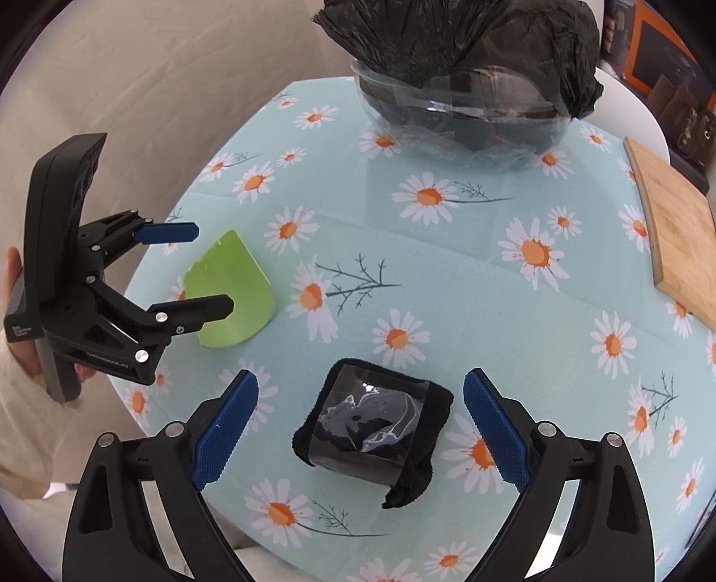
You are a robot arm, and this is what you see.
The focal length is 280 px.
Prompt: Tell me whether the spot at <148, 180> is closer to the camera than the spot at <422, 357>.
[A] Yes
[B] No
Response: [B] No

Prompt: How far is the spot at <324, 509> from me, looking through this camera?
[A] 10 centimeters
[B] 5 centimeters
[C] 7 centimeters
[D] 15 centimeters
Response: [D] 15 centimeters

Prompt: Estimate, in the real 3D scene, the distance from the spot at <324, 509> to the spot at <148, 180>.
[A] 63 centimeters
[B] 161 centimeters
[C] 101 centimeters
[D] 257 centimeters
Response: [A] 63 centimeters

